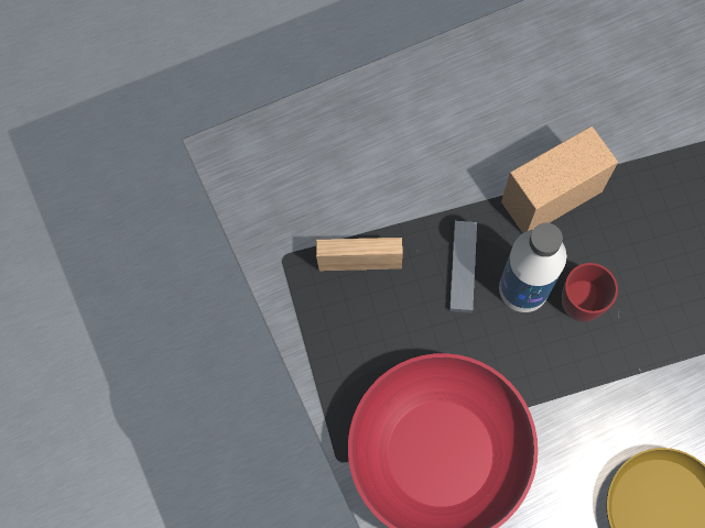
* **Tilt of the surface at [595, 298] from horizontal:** 0 deg
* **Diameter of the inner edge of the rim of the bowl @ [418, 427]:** 0.180 metres
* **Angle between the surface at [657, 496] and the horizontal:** 0 deg
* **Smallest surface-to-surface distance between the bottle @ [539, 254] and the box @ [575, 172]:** 0.033 metres
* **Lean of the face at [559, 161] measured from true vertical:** 90 deg
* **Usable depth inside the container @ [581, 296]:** 0.045 metres
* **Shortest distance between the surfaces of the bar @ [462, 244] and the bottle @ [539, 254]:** 0.028 metres
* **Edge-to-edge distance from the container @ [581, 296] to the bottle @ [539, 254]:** 0.011 metres
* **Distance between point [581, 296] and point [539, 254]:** 0.163 metres
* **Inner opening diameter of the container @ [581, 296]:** 0.051 metres
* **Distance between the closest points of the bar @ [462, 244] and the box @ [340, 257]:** 0.055 metres
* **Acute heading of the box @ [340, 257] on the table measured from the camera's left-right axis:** 1 deg
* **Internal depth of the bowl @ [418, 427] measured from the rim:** 0.049 metres
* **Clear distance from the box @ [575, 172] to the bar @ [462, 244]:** 0.040 metres
